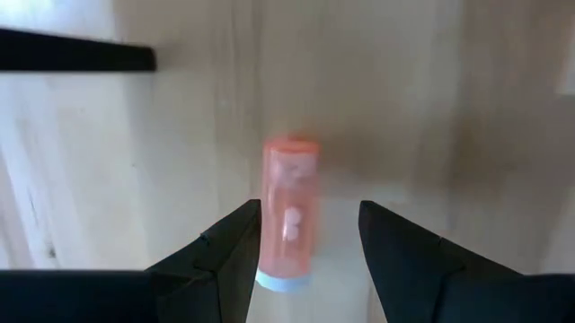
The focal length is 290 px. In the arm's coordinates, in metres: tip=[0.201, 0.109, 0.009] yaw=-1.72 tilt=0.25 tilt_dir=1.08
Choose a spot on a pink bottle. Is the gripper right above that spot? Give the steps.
Pink bottle: pixel (289, 213)
Going straight down, the gripper lands at: (324, 191)
Gap right in the image ≈ -0.014 m
Gap up in the image ≈ -0.007 m
Image right, in the arm's axes = (cos(yaw), sin(yaw)) = (cos(-1.72), sin(-1.72)) = (-0.149, -0.989)
Image up, in the arm's axes = (-sin(yaw), cos(yaw)) = (0.989, -0.149)
Move = gap right × image right + gap up × image up = -0.014 × (-0.149, -0.989) + (-0.007) × (0.989, -0.149) = (-0.005, 0.015) m
Target = tip + move = (0.201, 0.109) + (-0.005, 0.015) = (0.196, 0.124) m
Length of the move = √((-0.005)² + 0.015²) = 0.016 m
Lined up (within 0.02 m)? 0.016 < 0.02, so yes
